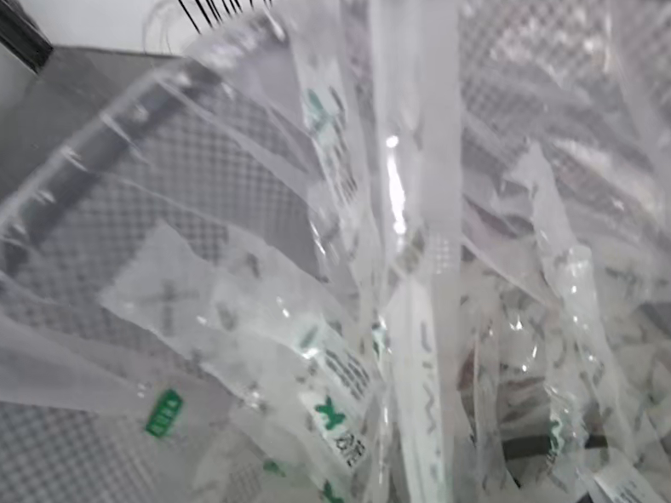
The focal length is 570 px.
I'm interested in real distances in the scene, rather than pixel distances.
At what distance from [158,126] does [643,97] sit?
0.11m

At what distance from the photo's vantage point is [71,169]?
0.15m

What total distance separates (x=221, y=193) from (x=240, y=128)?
18 mm

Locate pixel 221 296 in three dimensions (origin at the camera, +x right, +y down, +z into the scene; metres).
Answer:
(-0.030, 0.012, 0.168)

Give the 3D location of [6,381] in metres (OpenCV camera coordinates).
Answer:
(-0.074, 0.029, 0.147)

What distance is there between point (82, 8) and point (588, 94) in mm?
718

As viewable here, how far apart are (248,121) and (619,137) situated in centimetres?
9.2

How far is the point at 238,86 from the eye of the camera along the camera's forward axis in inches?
5.84

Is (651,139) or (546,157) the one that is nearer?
(651,139)

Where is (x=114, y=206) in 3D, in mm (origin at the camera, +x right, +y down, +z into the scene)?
(-53, -10, 155)

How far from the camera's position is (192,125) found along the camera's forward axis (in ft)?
0.50

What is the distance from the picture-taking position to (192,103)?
5.89 inches

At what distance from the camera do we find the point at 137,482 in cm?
17.1

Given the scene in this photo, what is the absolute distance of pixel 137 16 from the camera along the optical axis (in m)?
0.68

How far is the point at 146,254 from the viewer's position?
6.34 inches

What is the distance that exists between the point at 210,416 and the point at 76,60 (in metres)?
0.65

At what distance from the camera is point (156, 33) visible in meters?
0.68

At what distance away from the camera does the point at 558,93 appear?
129 millimetres
